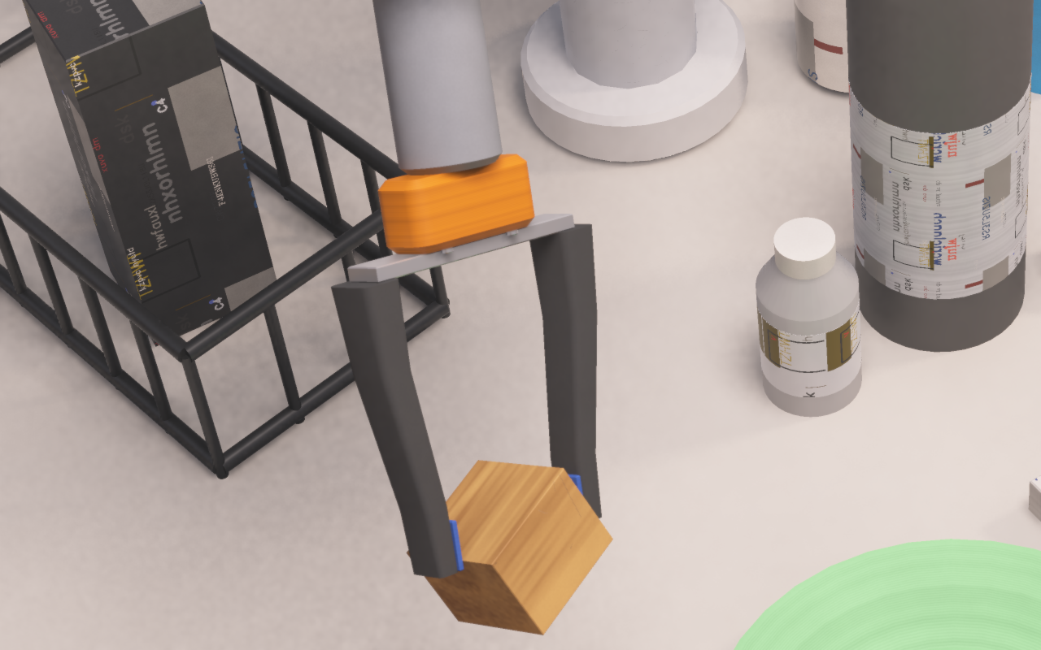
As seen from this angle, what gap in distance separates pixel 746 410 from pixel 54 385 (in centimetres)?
37.3

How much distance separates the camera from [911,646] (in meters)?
1.262

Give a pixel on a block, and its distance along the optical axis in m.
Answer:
[519,546], 1.031 m

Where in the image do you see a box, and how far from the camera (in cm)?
(156,152), 137.2 cm

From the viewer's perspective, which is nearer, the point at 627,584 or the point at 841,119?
the point at 627,584

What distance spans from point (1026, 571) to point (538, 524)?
327mm

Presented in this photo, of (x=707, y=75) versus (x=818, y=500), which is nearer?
(x=818, y=500)

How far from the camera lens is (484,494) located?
1062mm

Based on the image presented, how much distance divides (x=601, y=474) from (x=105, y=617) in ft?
0.847

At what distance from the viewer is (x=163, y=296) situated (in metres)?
1.438

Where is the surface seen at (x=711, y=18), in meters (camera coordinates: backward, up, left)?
(-1.538, 0.175, -0.109)

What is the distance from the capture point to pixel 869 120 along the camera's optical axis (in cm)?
129.9

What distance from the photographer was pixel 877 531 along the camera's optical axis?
1.317 m

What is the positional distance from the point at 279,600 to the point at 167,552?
70mm

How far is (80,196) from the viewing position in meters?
1.549

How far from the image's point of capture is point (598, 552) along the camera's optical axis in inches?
41.73

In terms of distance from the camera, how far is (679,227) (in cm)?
147.6

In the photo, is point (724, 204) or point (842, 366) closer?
point (842, 366)

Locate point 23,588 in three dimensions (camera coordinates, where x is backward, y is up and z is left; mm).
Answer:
(-1355, -133, 250)
